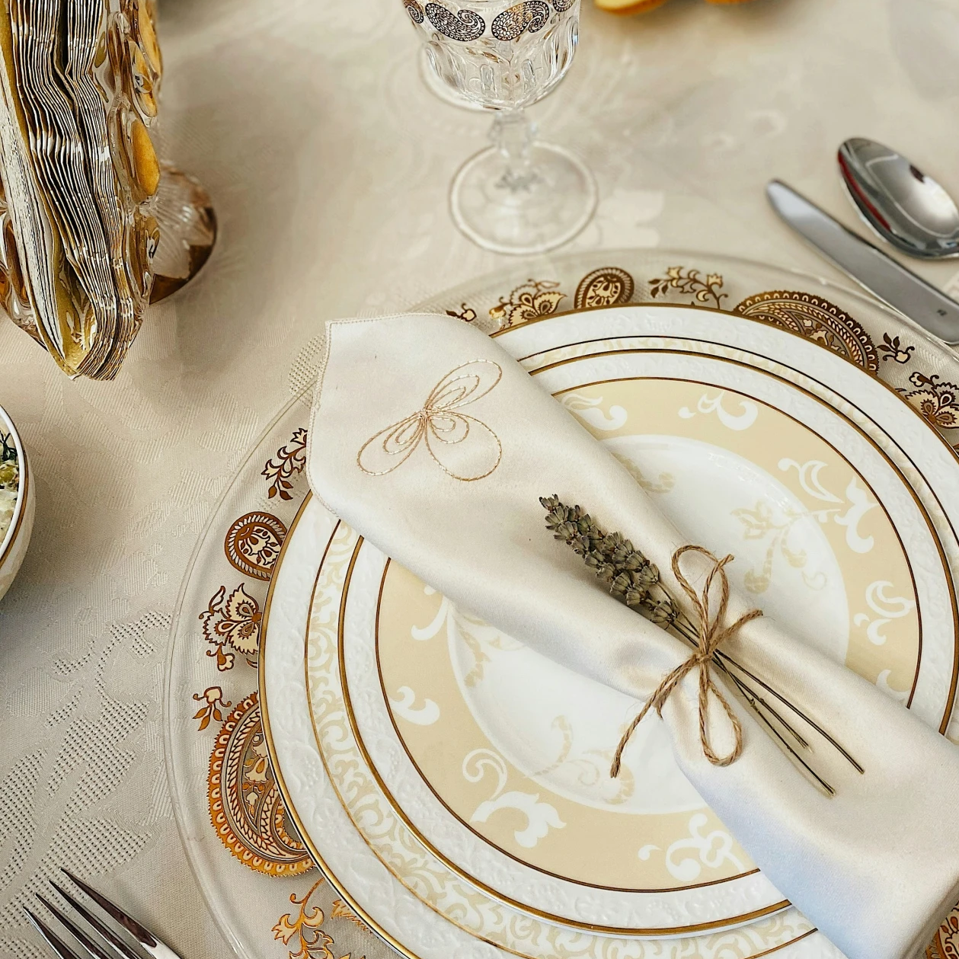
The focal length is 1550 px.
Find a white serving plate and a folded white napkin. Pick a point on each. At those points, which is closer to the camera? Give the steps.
White serving plate: at (525, 936), depth: about 50.8 cm
Folded white napkin: at (500, 564), depth: about 56.0 cm
Compare the depths: 50.8 < 56.0
Closer: white serving plate
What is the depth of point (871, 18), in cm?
80.4
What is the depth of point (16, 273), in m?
0.615
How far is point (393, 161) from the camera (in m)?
0.769
